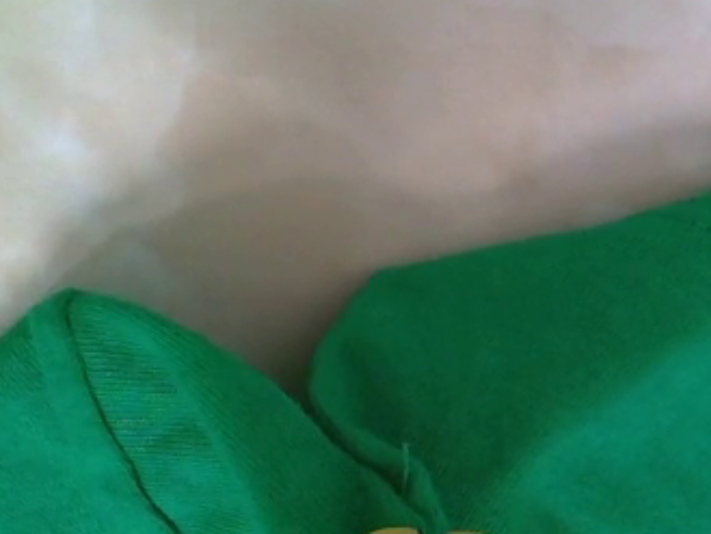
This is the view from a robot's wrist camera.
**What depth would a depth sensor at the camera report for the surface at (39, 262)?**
0.128 metres

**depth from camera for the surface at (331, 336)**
0.132 metres

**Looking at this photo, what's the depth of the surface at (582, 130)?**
0.130 metres

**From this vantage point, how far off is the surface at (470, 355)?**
0.131 metres

